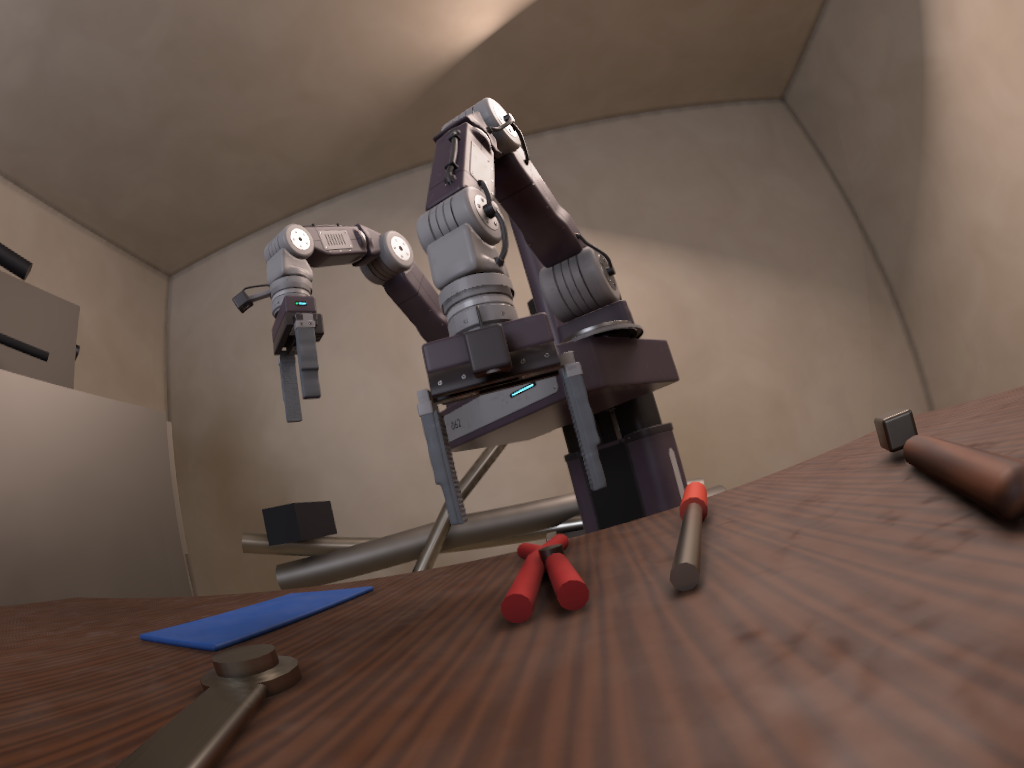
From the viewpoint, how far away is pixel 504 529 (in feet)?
3.924

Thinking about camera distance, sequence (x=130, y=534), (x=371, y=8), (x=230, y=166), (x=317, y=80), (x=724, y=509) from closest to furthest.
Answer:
(x=724, y=509)
(x=130, y=534)
(x=371, y=8)
(x=317, y=80)
(x=230, y=166)

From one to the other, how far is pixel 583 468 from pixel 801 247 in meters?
1.794

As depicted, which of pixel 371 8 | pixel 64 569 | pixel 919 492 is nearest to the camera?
pixel 919 492

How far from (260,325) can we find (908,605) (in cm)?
252.8

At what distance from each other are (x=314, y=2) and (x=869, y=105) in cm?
243.9

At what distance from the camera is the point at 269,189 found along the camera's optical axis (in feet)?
6.561

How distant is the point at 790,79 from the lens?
6.254ft

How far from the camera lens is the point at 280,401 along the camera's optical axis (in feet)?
6.673

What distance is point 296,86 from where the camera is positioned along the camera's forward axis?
4.820 ft

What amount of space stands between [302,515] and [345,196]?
1.821m

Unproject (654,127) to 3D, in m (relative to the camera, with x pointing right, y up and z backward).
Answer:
(0.762, 1.372, -2.107)

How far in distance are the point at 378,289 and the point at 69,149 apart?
1.719m

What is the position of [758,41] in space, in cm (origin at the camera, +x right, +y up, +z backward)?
(125.5, 174.4, -163.3)

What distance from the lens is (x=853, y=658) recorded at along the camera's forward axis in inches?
3.32

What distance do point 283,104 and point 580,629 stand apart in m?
2.125

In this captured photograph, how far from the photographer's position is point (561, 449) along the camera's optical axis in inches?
72.34

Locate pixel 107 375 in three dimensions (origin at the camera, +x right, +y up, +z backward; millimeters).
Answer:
(-2068, 43, -1700)

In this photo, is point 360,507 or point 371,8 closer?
point 371,8

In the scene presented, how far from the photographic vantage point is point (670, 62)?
1.781m

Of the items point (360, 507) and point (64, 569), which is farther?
point (360, 507)

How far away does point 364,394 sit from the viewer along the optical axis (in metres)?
1.986

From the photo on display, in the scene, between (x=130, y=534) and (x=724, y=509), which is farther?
(x=130, y=534)
